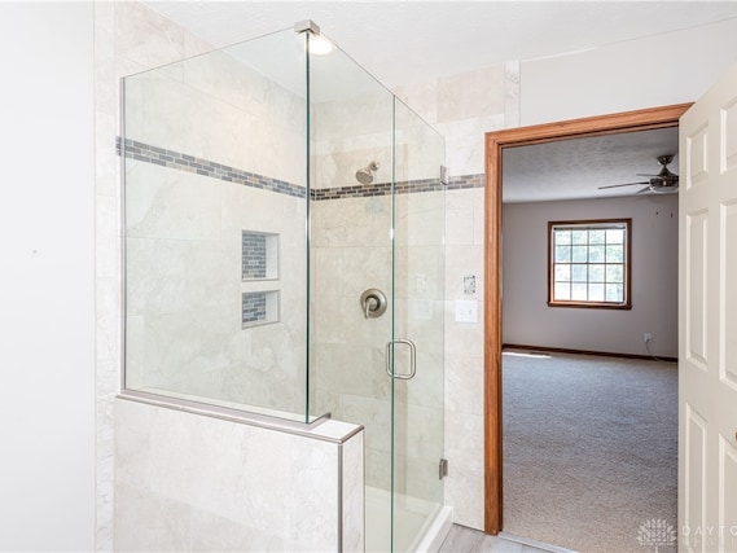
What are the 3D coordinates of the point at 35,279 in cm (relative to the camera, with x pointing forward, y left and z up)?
(146, 108, -1)

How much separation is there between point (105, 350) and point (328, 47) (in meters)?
1.35

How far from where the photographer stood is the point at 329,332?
1.75m

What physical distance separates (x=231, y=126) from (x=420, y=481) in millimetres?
1870

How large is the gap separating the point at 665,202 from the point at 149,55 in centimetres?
703

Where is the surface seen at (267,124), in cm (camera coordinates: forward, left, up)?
(182, 41, 61)

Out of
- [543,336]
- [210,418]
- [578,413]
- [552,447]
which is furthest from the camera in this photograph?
[543,336]

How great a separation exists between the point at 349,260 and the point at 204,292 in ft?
1.93

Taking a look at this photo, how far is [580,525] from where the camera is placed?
248 cm

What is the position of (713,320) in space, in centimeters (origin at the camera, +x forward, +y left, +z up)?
(163, -123, -16)

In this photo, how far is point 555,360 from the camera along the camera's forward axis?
22.2 feet

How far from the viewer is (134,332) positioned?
1.77 meters

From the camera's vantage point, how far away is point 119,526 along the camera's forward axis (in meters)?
1.72

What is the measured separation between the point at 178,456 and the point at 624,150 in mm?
4585

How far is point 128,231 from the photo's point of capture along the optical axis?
1.76 m

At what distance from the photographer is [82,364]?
63.5 inches

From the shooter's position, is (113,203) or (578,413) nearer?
(113,203)

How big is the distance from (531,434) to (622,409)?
1356 millimetres

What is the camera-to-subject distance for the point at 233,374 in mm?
1794

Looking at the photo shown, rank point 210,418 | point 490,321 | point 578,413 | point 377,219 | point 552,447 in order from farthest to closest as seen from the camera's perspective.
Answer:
point 578,413, point 552,447, point 490,321, point 377,219, point 210,418

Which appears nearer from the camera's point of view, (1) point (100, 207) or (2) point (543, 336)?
(1) point (100, 207)

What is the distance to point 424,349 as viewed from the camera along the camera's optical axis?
2.30 metres

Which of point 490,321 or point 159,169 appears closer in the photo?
point 159,169
